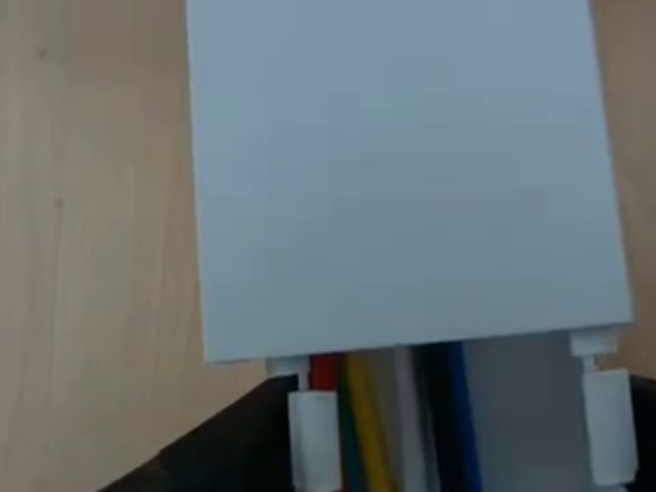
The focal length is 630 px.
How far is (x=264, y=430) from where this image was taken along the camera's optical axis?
0.261 ft

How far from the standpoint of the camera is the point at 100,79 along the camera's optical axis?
14.6cm

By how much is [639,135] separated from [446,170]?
0.173 ft

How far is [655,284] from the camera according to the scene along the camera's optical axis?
4.18 inches

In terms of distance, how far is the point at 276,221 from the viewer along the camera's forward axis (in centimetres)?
8.3

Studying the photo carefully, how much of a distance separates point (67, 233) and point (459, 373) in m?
0.090

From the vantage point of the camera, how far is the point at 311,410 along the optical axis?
0.082m

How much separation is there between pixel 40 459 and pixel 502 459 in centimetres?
9.6

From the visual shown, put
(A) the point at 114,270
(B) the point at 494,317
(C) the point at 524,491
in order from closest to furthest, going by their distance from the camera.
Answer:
1. (B) the point at 494,317
2. (C) the point at 524,491
3. (A) the point at 114,270

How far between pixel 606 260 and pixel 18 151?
12.8 centimetres

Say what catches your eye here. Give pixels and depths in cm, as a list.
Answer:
- flat white cover (403, 153): 8.2 cm

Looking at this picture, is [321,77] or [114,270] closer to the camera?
[321,77]

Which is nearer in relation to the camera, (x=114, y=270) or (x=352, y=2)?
(x=352, y=2)

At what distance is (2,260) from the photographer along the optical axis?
14.6cm

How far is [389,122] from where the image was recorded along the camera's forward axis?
83mm

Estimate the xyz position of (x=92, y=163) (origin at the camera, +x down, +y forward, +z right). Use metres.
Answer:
(-0.017, 0.143, -0.050)

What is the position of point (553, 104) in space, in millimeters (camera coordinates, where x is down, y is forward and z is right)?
(-18, 80, 29)

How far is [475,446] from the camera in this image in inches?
3.89
